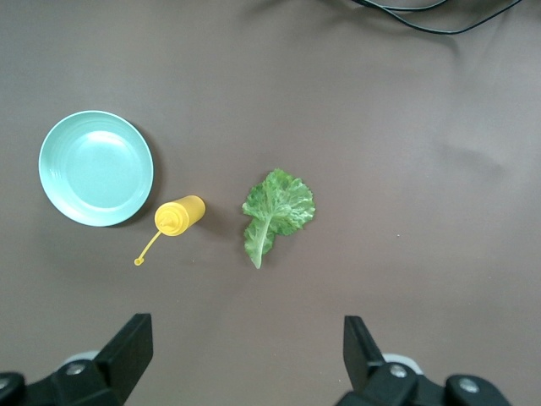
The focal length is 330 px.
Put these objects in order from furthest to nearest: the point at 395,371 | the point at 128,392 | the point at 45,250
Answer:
the point at 45,250, the point at 128,392, the point at 395,371

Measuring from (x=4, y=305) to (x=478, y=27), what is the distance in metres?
0.999

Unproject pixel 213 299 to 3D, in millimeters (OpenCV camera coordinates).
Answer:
(-111, 179, 613)

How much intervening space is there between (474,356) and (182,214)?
61.1cm

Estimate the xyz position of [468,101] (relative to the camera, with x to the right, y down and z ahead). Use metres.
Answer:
(0.347, -0.181, 0.573)

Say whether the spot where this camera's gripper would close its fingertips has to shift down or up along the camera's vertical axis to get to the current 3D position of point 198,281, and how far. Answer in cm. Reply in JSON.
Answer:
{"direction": "down", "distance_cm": 8.4}

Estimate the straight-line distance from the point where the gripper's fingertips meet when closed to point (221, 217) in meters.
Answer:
0.442

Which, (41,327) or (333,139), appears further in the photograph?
(41,327)

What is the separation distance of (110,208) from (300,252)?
0.353 meters

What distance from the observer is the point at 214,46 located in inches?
22.18

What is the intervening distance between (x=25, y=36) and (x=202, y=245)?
0.474m

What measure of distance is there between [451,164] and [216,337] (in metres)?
0.540

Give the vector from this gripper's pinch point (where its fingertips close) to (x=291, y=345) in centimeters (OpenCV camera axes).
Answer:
(4.6, 21.0, 45.8)

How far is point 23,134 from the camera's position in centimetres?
58.0

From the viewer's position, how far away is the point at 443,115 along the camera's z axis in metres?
0.576

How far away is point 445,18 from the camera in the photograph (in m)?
0.558

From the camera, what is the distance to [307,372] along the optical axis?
2.061 ft

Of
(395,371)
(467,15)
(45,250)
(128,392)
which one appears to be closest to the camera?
(395,371)

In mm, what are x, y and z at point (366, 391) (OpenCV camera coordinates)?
(27, 55, 95)

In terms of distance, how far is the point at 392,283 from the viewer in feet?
1.997

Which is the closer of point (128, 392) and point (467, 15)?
point (128, 392)

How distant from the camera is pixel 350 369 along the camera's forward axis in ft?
0.446

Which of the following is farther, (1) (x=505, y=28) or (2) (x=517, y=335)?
(2) (x=517, y=335)

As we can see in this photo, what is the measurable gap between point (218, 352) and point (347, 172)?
0.417m

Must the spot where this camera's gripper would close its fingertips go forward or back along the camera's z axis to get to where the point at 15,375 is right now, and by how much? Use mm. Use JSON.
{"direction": "back", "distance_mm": 56}

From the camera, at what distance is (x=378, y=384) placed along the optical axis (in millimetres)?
99

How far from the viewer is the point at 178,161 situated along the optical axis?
585 millimetres
